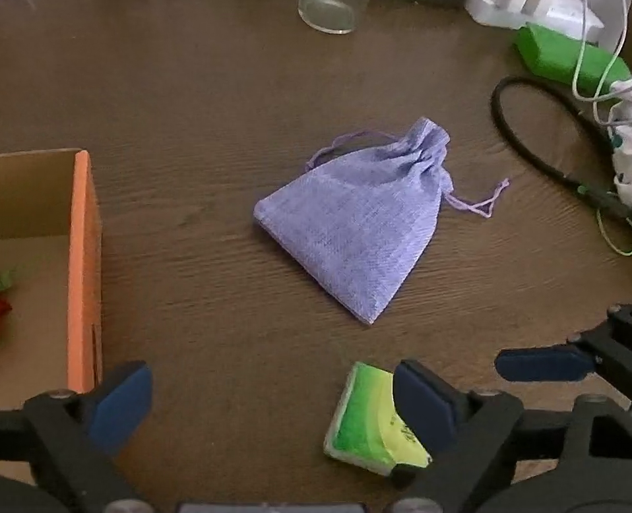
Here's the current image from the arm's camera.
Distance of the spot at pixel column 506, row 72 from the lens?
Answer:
Somewhere near 45.6 cm.
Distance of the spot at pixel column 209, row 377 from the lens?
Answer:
Somewhere near 25.2 cm.
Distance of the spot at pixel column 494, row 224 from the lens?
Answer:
Somewhere near 34.6 cm.
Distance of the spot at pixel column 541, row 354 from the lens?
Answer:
Somewhere near 22.3 cm.
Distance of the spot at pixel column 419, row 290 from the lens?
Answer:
Somewhere near 30.5 cm.
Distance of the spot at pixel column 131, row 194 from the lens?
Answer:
Somewhere near 29.7 cm.
